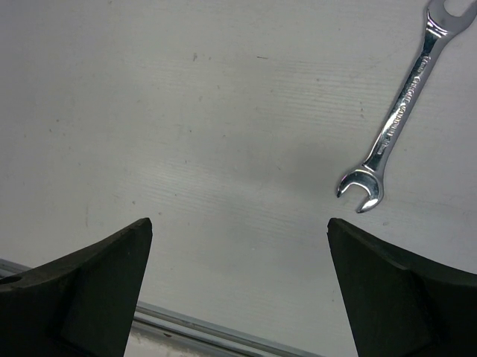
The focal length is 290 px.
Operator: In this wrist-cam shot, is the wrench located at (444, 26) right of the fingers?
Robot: yes
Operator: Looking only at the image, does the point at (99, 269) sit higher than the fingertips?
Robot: No.
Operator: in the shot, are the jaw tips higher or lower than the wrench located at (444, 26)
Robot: The jaw tips are lower in the shot.
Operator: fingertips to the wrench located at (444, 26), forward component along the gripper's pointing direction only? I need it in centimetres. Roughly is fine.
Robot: Around 15 centimetres to go.
